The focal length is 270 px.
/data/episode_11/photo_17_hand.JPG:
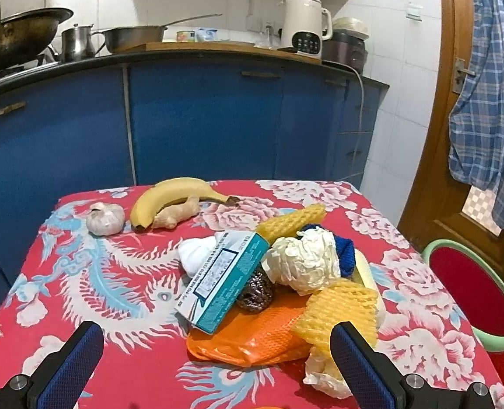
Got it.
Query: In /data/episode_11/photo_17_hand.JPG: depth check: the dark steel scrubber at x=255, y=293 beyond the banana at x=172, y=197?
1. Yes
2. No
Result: 2
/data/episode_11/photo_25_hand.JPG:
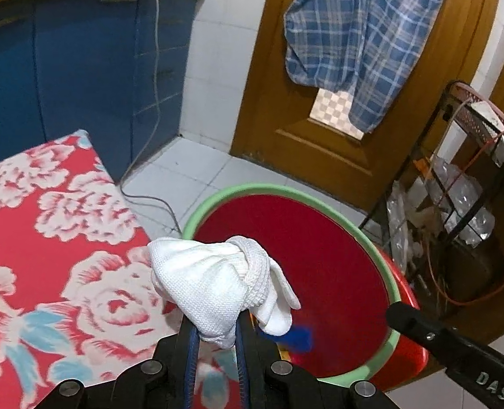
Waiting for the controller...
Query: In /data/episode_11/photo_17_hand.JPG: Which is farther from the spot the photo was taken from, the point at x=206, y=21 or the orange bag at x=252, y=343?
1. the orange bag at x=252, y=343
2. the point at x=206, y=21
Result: 2
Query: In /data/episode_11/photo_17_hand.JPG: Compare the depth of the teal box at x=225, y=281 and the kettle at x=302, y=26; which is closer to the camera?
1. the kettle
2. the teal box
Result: 2
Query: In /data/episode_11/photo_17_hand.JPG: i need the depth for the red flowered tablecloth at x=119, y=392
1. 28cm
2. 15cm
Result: 2
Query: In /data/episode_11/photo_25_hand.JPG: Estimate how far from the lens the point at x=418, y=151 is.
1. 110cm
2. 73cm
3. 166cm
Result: 2
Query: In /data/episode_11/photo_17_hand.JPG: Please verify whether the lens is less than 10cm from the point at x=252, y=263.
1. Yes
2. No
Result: 2
